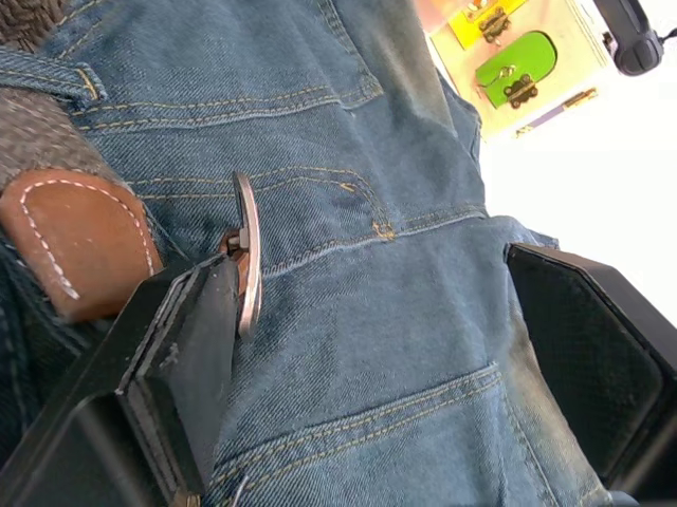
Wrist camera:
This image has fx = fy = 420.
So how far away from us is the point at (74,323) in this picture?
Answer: 87 millimetres
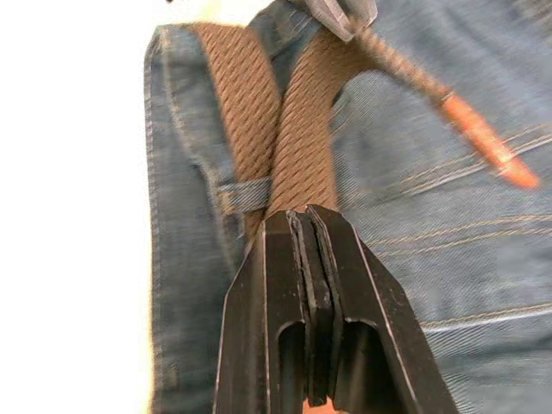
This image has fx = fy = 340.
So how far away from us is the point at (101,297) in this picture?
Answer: 173 millimetres
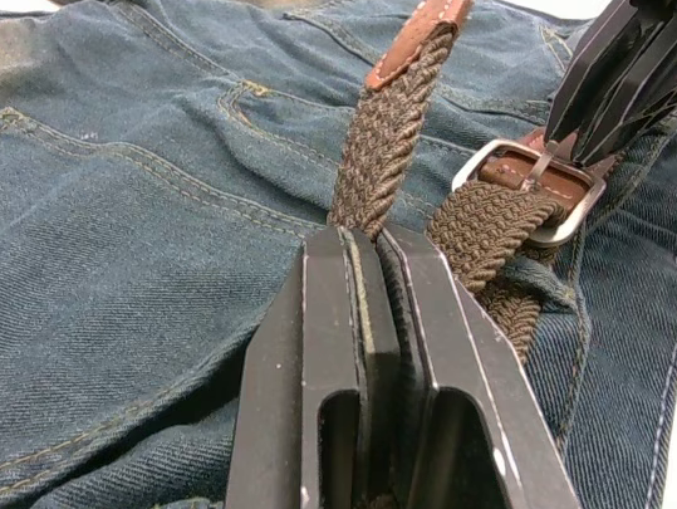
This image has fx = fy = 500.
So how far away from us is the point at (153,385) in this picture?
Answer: 140 millimetres
